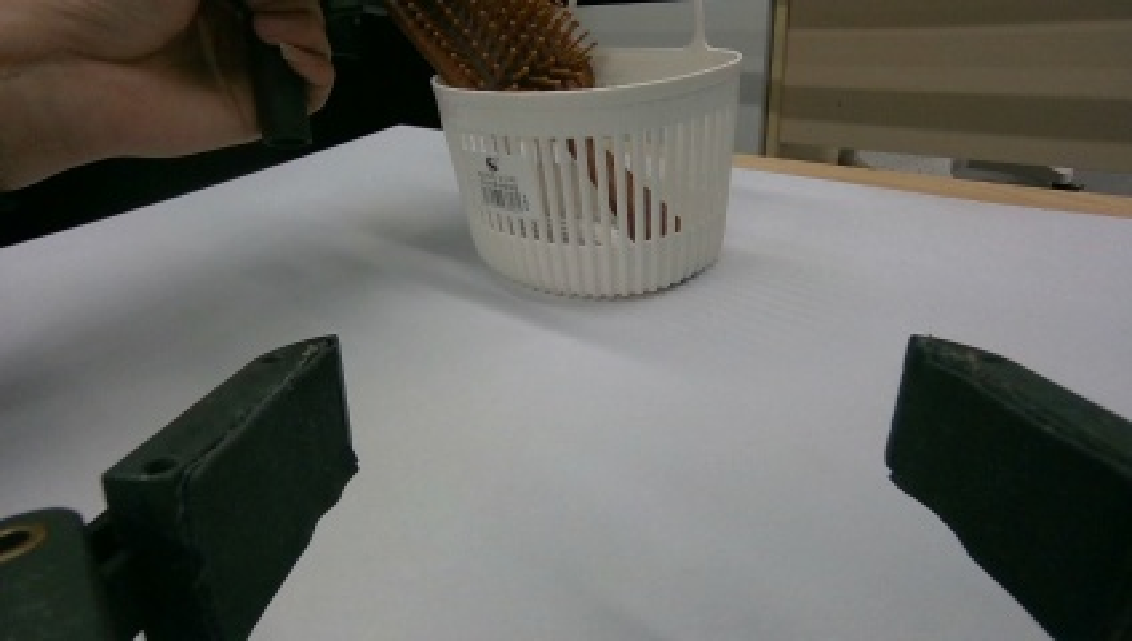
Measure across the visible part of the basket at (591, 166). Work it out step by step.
Actual size ≈ 13.7 cm
Opposite edges: (466, 207), (732, 129)
Size in the image = √((732 - 466)² + (207 - 129)²) = 277 px
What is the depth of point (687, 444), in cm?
20.1
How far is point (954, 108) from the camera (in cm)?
118.0
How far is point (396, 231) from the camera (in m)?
0.398
